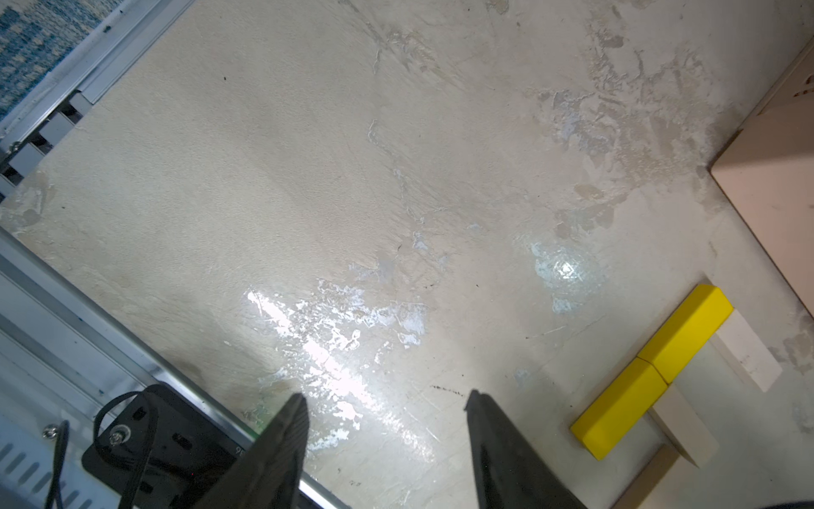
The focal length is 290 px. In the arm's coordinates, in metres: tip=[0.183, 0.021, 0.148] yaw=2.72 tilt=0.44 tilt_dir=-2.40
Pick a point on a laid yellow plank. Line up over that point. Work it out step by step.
Laid yellow plank: pixel (637, 387)
Spot straight below the gripper: (367, 303)
Gap right in the picture ≈ 0.239 m
Gap up in the picture ≈ -0.078 m
Picture right, in the arm's axes = (cos(yaw), sin(yaw)) = (cos(2.72), sin(2.72)) = (-0.912, 0.409)
Picture up, in the arm's axes = (-sin(yaw), cos(yaw)) = (-0.409, -0.912)
Move = gap right * picture right + gap up * picture up = 0.239 * (-0.912, 0.409) + (-0.078) * (-0.409, -0.912) = (-0.186, 0.169) m
Target = tip + move = (0.183, 0.021) + (-0.186, 0.169) = (-0.003, 0.190) m
Length of the move = sqrt((-0.186)^2 + 0.169^2) = 0.251 m
Lined up already (within 0.02 m)? 0.251 >= 0.02, so no
